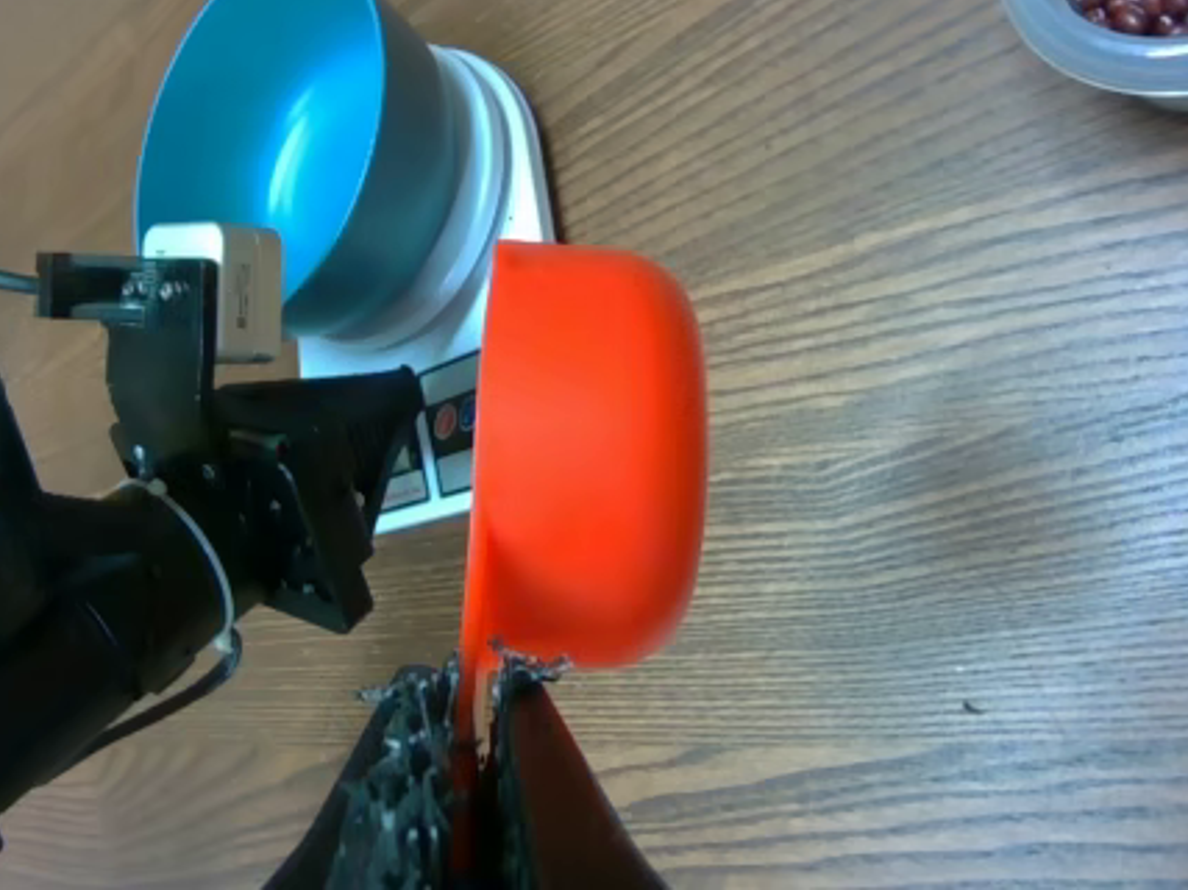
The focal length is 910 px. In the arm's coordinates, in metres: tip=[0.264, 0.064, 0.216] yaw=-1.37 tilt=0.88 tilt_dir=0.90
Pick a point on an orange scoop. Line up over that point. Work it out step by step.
Orange scoop: pixel (580, 457)
Going straight down, the gripper lands at: (956, 625)
Error right in the picture: about 0.010 m (measured parallel to the ground, though from here the point appears left of the landing spot)
Error up in the picture: about 0.028 m
Picture right, in the arm's axes = (cos(yaw), sin(yaw)) = (cos(-1.37), sin(-1.37)) = (0.199, -0.980)
Picture up, in the arm's axes = (-sin(yaw), cos(yaw)) = (0.980, 0.199)
Move = error right * picture right + error up * picture up = 0.010 * (0.199, -0.980) + 0.028 * (0.980, 0.199) = (0.029, -0.004) m
Target = tip + move = (0.264, 0.064) + (0.029, -0.004) = (0.293, 0.060) m
Distance to move = sqrt(0.029^2 + (-0.004)^2) = 0.029 m
Lined up already (within 0.02 m)? 0.029 >= 0.02, so no
